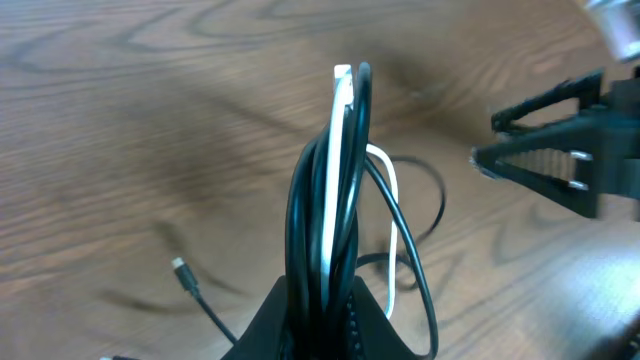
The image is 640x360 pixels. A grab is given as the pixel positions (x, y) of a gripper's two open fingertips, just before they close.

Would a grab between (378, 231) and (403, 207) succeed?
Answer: Yes

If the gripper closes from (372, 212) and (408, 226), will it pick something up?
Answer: No

